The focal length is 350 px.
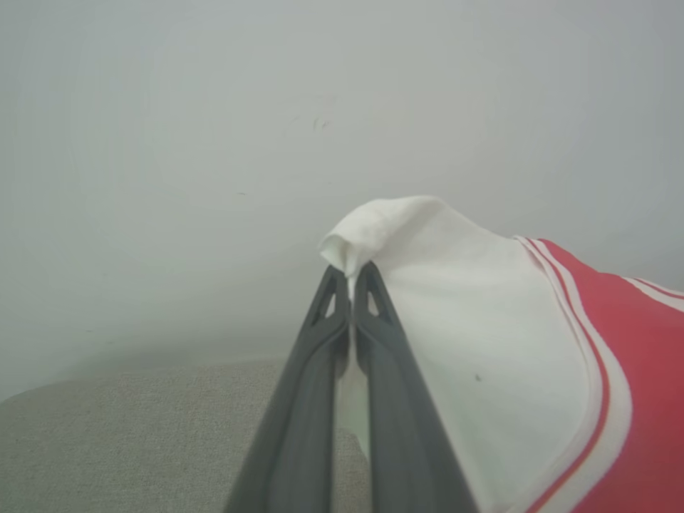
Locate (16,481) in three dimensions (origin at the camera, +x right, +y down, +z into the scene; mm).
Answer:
(-291, 202, 314)

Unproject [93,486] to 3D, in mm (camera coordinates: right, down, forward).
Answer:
(-217, 201, 310)

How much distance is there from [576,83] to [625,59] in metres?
0.07

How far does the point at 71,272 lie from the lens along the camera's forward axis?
0.54 meters

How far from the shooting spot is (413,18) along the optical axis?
37.8 centimetres

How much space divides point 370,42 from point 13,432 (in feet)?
1.84

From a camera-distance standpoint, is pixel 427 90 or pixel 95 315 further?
pixel 95 315

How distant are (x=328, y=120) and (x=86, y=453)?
0.43m

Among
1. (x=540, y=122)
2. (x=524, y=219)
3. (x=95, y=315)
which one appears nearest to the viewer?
(x=540, y=122)

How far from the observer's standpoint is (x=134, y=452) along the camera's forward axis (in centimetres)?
33.8

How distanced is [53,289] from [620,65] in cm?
87.7

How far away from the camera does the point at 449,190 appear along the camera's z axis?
48.4cm

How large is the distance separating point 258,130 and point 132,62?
0.503 feet

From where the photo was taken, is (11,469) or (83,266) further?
(83,266)

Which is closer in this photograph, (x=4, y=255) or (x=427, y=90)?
(x=427, y=90)

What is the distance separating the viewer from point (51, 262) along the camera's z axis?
0.53 m

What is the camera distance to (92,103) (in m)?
0.42

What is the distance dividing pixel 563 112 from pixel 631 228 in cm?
25.1

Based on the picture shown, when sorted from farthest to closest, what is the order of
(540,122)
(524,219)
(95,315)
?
(95,315) → (524,219) → (540,122)

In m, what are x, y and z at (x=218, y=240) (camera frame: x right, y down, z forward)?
(-0.179, -0.023, 0.516)

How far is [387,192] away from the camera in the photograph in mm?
481

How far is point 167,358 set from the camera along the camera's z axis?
0.63 metres

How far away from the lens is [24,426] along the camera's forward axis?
367 millimetres
